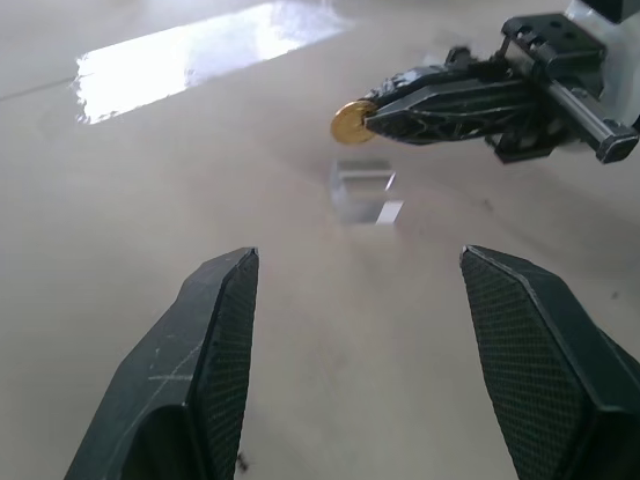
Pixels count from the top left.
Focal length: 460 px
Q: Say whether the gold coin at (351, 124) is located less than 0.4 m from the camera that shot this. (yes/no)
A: yes
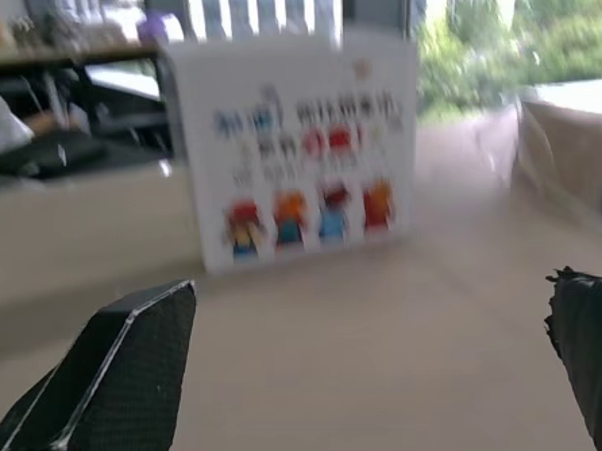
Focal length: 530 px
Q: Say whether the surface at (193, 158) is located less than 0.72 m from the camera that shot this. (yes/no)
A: yes
